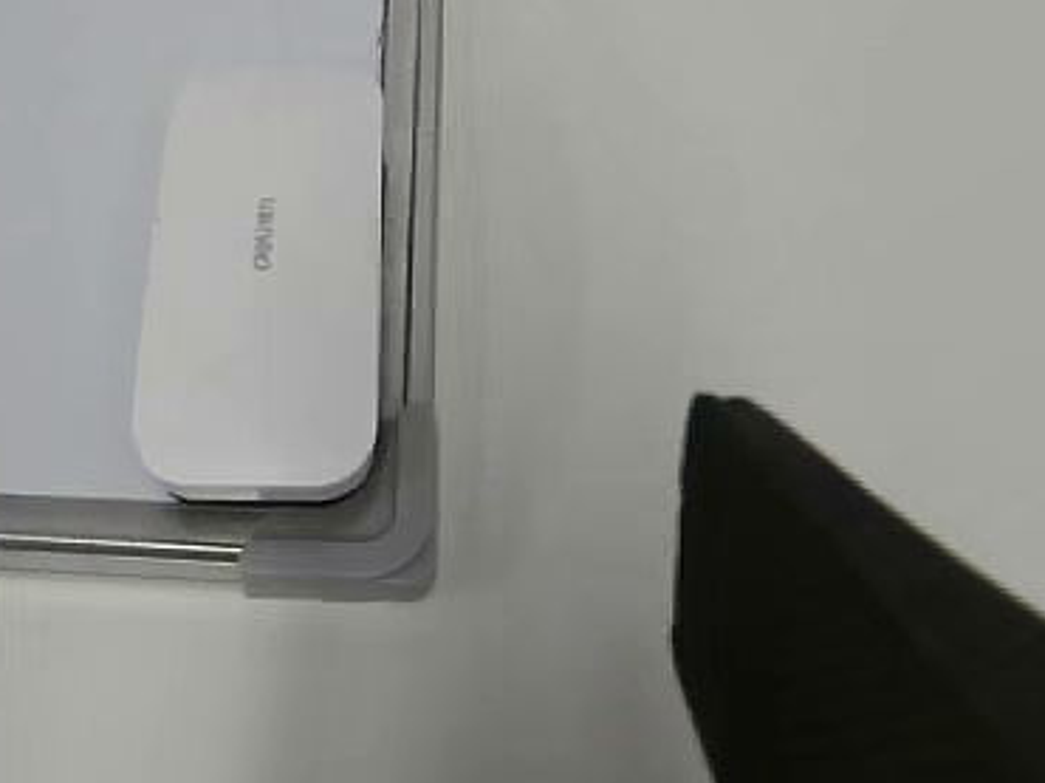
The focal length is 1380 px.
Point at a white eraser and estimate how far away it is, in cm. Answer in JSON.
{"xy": [255, 391], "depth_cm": 34.6}
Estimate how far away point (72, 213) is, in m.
0.411
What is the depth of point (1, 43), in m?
0.448
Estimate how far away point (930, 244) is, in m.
0.401
